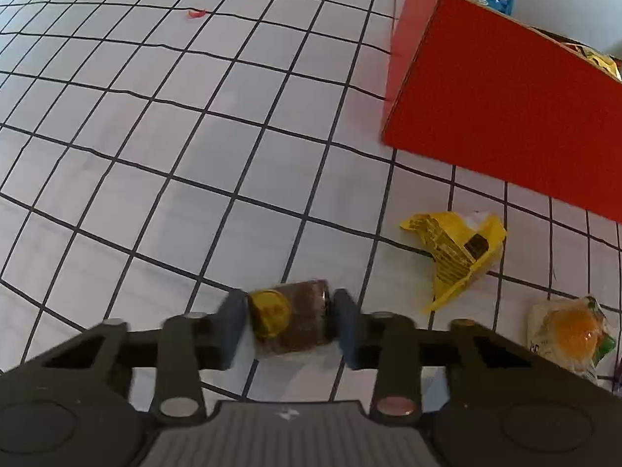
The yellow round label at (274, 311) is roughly 1.4 centimeters across.
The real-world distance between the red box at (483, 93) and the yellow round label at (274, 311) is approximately 13.2 centimeters.
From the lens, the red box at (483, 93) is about 14.7 centimeters away.
